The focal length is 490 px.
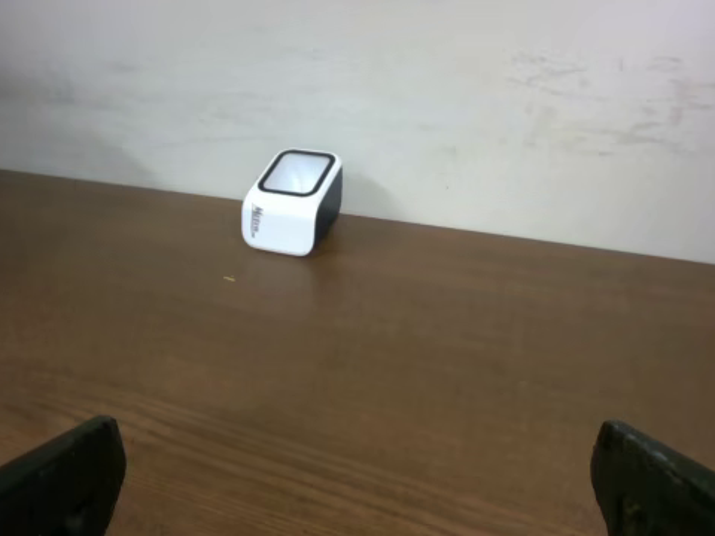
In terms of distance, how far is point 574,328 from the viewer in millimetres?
439

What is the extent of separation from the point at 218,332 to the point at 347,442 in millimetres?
165

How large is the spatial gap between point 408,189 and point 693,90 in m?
0.314

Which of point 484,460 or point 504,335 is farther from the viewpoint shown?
point 504,335

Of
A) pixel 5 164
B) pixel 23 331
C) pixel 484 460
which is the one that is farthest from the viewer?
pixel 5 164

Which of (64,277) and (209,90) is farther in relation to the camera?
(209,90)

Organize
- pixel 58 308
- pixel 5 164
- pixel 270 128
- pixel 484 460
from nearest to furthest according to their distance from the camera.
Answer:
1. pixel 484 460
2. pixel 58 308
3. pixel 270 128
4. pixel 5 164

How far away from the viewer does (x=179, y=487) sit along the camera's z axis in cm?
28.4

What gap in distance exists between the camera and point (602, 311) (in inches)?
18.21

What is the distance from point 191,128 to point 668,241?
2.050 ft

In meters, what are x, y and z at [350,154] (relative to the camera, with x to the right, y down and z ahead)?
(-0.009, -0.146, 0.620)

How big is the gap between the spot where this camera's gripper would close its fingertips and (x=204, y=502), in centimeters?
22.3

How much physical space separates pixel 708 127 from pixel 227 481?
554 millimetres

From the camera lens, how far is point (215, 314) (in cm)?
44.2

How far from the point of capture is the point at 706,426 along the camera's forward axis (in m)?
0.336

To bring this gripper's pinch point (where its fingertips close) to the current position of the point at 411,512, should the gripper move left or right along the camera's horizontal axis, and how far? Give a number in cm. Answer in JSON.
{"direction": "right", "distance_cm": 3.1}

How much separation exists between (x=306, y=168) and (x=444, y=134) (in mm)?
169

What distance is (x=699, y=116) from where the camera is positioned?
49.0 centimetres

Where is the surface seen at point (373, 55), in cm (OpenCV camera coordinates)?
(1.8, -24.5, 55.6)

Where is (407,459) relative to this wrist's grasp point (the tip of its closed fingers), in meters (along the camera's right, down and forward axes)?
(0.032, 0.087, 0.211)

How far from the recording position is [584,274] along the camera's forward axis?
528 millimetres

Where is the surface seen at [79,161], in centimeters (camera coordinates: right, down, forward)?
(-43.9, -16.8, 75.6)

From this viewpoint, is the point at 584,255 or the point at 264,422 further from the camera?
the point at 584,255

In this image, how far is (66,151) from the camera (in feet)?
2.476

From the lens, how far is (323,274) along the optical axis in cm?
51.5

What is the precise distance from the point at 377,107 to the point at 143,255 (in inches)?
12.71

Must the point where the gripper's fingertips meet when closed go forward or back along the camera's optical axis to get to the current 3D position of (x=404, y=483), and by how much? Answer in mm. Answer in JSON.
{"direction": "forward", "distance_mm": 195}
